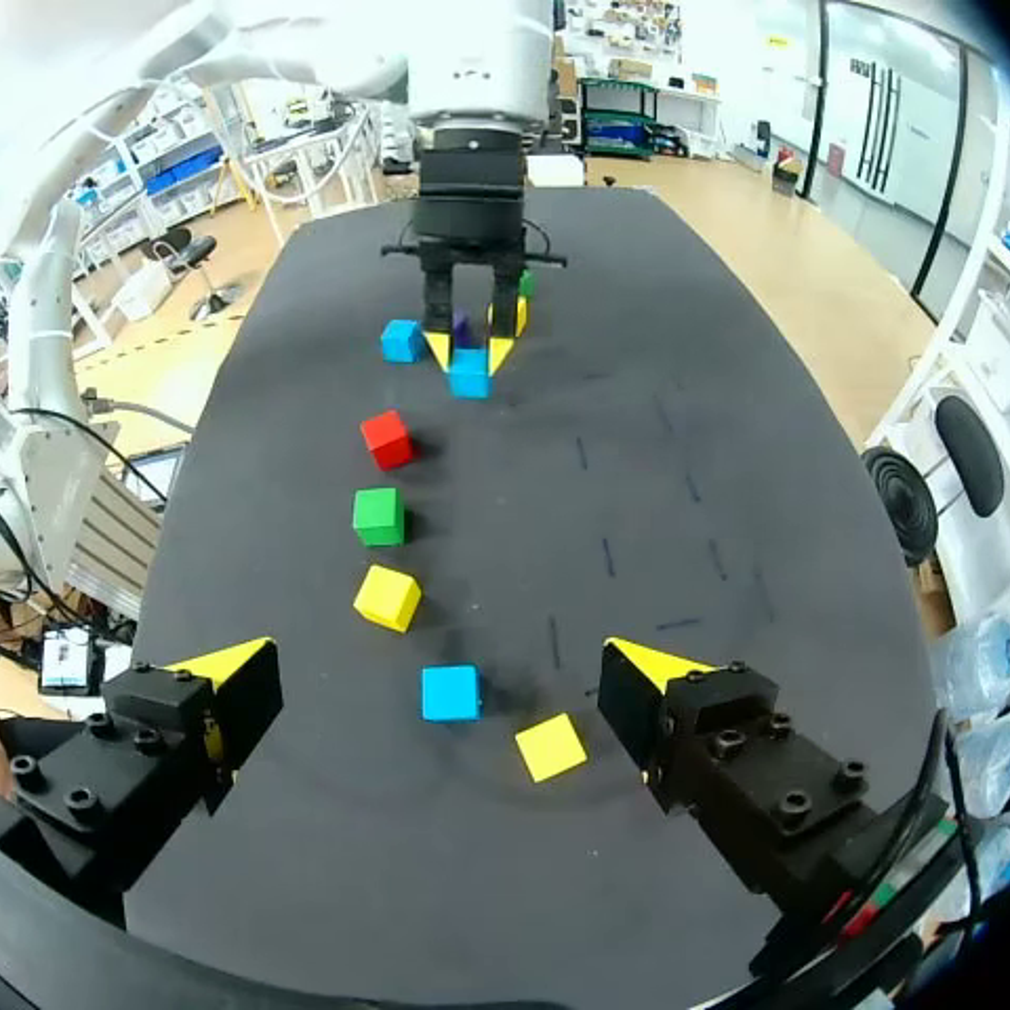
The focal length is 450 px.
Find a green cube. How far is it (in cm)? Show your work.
Location: (379, 506)
Edge pixels: (377, 489), (377, 546)
Apparent span = 546 - 489 = 57 px
Physical span ≈ 4.0 cm
Distance from the camera = focal length · physical span / apparent span = 450 · 4.0 / 57 = 31.6 cm
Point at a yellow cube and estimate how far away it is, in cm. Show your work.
Location: (388, 598)
Edge pixels: (376, 624), (399, 574)
Apparent span = √((399 - 376)² + (624 - 574)²) = 55 px
Physical span ≈ 3.4 cm
Distance from the camera = focal length · physical span / apparent span = 450 · 3.4 / 55 = 27.8 cm
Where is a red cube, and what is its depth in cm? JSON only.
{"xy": [384, 432], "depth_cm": 34.0}
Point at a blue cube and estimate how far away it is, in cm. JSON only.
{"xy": [449, 684], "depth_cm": 23.2}
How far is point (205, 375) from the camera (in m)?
1.686
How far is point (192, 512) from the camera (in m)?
0.359
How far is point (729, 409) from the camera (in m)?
0.351
